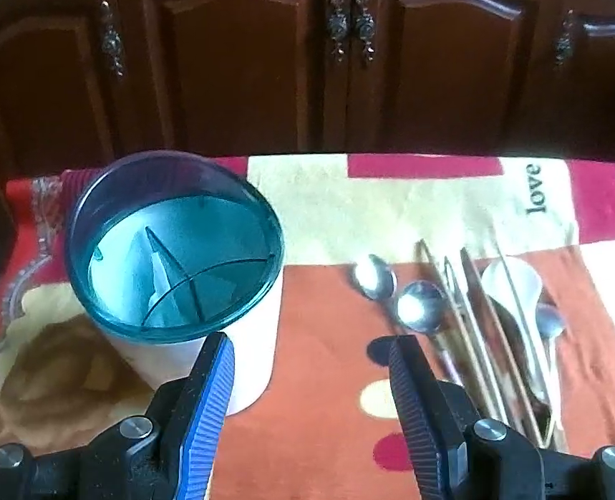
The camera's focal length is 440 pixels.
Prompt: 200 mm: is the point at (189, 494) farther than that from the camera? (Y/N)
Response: N

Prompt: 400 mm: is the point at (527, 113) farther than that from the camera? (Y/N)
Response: Y

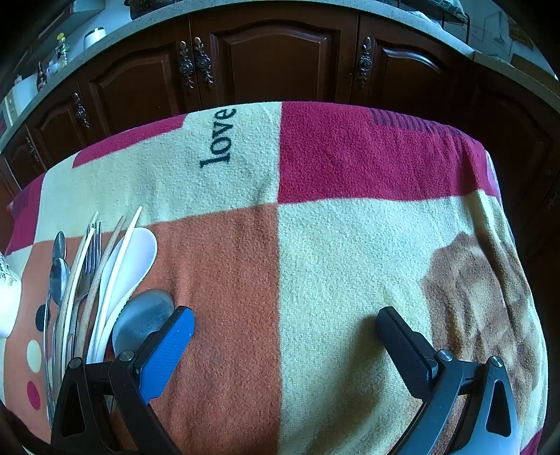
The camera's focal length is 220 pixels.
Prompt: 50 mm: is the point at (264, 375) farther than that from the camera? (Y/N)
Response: Y

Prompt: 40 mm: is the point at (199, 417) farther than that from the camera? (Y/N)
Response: Y

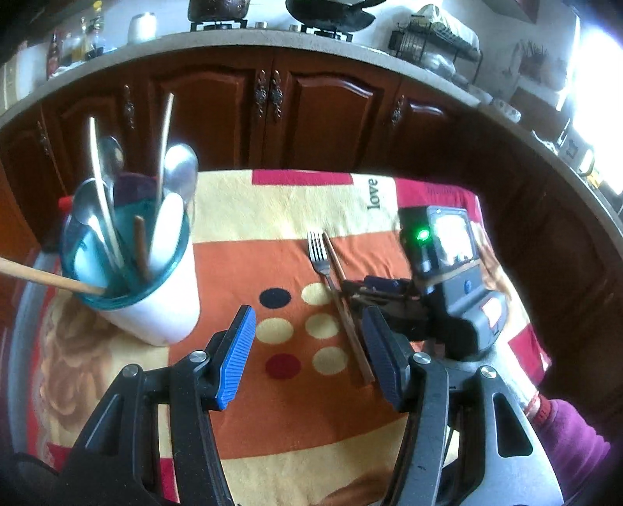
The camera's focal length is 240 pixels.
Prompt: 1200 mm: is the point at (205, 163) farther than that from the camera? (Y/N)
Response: N

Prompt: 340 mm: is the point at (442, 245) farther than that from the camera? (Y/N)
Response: N

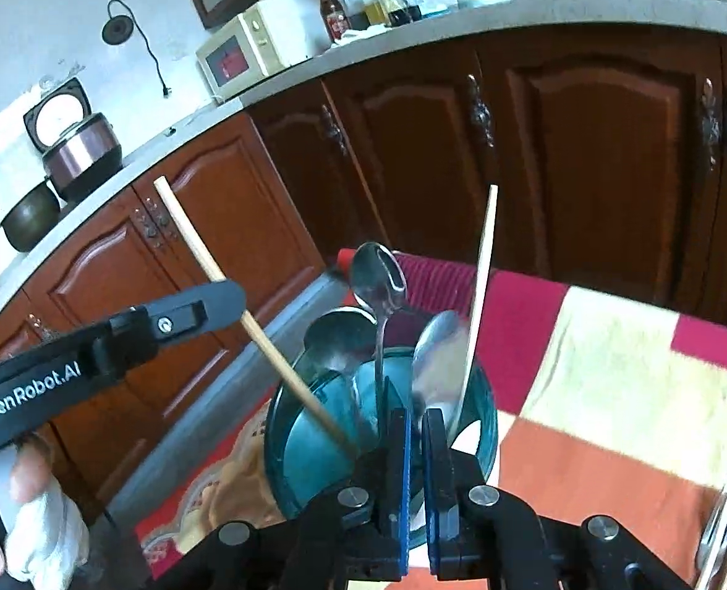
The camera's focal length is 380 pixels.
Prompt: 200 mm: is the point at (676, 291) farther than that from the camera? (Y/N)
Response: Y

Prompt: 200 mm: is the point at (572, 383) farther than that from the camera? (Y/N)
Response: Y

